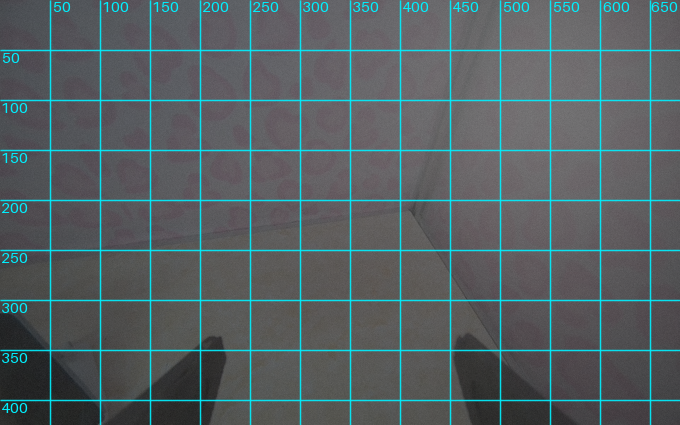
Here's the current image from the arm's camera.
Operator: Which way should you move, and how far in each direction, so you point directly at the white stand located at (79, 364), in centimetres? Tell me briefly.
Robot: 33.5 centimetres to the left and 21.1 centimetres down.
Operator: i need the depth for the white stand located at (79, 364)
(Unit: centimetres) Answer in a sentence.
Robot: It's about 30.7 centimetres away.
